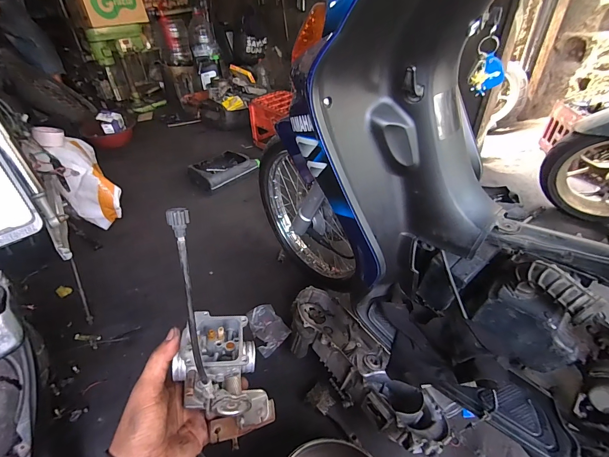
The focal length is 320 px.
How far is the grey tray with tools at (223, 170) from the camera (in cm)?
158.4
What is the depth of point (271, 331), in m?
0.930
